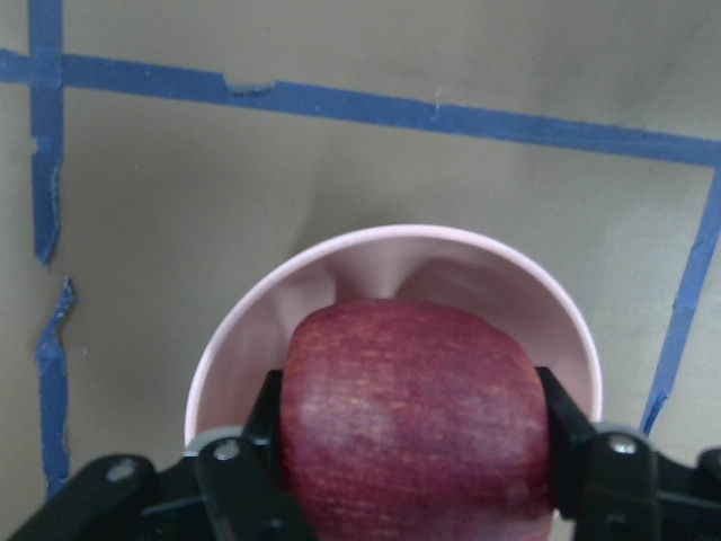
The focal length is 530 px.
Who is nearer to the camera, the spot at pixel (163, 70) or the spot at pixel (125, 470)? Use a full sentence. Measured from the camera, the closer of the spot at pixel (163, 70) and the spot at pixel (125, 470) is the spot at pixel (125, 470).
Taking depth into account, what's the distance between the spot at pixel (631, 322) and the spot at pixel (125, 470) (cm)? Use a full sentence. Measured in 3D, the distance from the spot at pixel (631, 322) to the spot at pixel (125, 470) is 19.2 cm.
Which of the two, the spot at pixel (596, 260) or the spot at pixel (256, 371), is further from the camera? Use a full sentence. Checking the spot at pixel (596, 260) against the spot at pixel (256, 371), the farther from the camera turns out to be the spot at pixel (596, 260).
